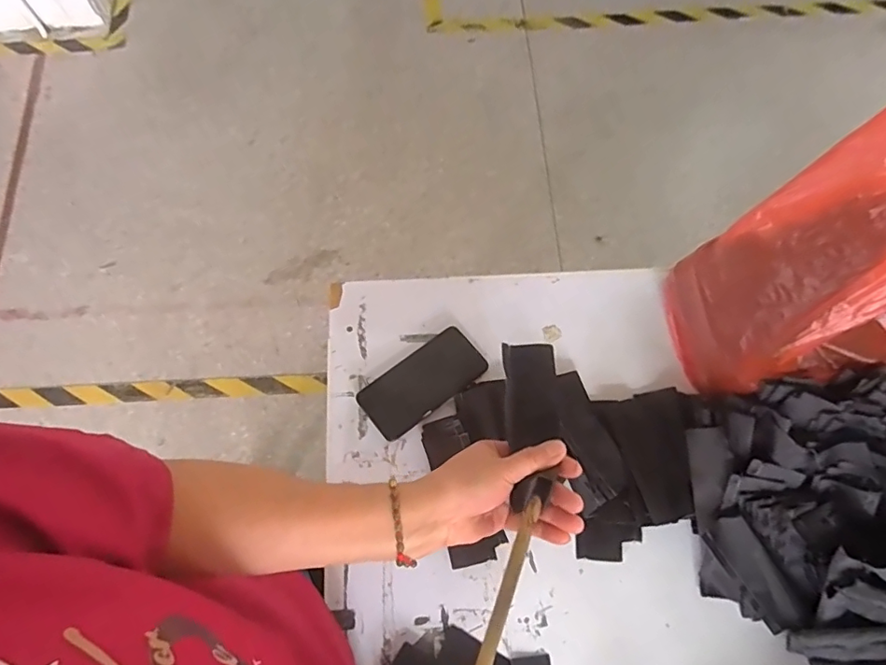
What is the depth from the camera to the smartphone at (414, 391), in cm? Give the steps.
Edge pixels: (370, 421), (473, 344)
Real size across the line of sight: about 16.5 cm
Size in the image = sqrt((473 - 370)^2 + (421 - 344)^2) = 129 px
Focal length: about 520 px
Distance = focal length * real size / size in the image = 520 * 16.5 / 129 = 66.5 cm
